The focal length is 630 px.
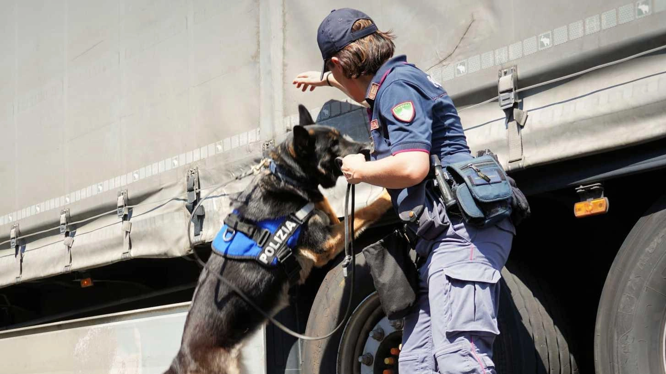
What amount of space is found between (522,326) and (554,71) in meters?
1.14

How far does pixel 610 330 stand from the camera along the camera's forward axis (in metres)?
2.54

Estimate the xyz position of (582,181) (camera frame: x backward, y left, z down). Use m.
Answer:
(-2.65, -1.05, -0.02)

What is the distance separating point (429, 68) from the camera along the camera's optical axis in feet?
10.4

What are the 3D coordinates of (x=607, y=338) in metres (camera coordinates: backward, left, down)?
(-2.54, -1.11, 0.61)

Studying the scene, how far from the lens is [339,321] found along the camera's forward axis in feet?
11.5

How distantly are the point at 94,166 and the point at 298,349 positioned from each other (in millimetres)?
2373

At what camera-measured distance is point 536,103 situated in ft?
8.97

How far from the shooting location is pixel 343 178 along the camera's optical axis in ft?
12.0

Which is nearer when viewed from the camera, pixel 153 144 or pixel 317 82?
pixel 317 82

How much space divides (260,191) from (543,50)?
1809 mm

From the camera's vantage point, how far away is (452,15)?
9.89 feet

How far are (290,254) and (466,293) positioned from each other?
152cm

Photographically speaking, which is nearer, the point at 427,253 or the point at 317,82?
the point at 427,253

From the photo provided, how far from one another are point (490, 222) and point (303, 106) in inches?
63.0

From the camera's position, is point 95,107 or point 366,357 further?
point 95,107

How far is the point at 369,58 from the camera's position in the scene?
2.60m

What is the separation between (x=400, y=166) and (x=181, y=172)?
2470 mm

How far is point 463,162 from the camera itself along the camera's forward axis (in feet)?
7.93

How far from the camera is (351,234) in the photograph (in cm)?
318

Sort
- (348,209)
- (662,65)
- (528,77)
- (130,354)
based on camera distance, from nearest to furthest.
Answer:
(662,65) < (528,77) < (348,209) < (130,354)

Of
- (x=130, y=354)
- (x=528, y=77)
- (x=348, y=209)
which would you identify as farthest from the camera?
(x=130, y=354)

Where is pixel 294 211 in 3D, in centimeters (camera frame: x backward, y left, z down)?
(-363, 22, 14)
